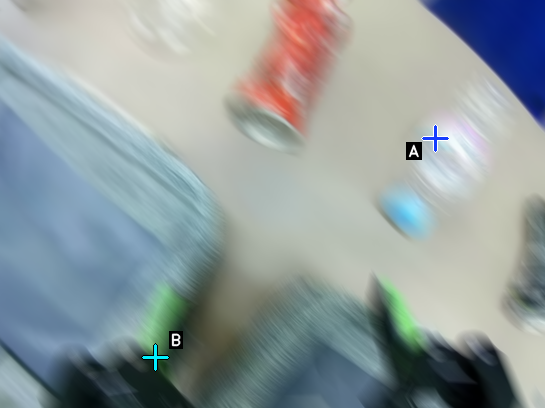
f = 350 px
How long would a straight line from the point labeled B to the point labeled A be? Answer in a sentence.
The distance separating the point labeled B and the point labeled A is roughly 25.4 centimetres.

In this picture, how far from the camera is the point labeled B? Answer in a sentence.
As far as I can tell, the point labeled B is 9.8 centimetres from the camera.

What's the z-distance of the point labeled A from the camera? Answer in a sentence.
The estimated depth of the point labeled A from the camera is 25.7 centimetres.

